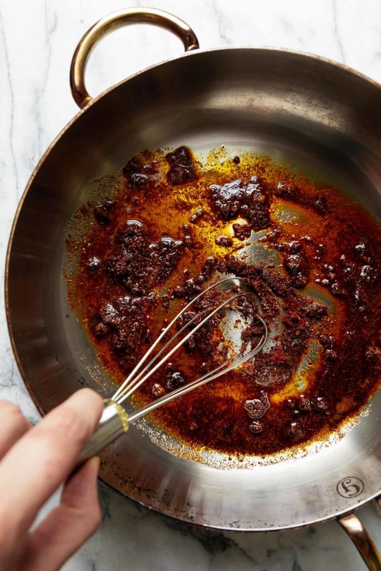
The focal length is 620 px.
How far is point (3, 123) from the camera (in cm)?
39.2
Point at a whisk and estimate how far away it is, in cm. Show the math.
Pixel: (150, 365)
Endpoints: (78, 459), (252, 290)
Apparent size = √((252 - 78)² + (459 - 290)²) = 243 px
Physical size ≈ 14.6 cm
Depth = focal length · physical size / apparent size = 620 · 14.6 / 243 = 37.3 cm
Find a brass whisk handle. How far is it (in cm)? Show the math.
Pixel: (106, 430)
Endpoints: (78, 464), (122, 406)
Apparent size = √((122 - 78)² + (464 - 406)²) = 73 px
Physical size ≈ 3.2 cm
Depth = focal length · physical size / apparent size = 620 · 3.2 / 73 = 27.2 cm
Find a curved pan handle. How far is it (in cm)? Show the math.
Pixel: (114, 25)
Endpoints: (70, 68), (175, 16)
Apparent size = √((175 - 70)² + (68 - 16)²) = 117 px
Physical size ≈ 6.5 cm
Depth = focal length · physical size / apparent size = 620 · 6.5 / 117 = 34.4 cm
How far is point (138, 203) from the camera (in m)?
0.404
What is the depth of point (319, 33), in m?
0.402
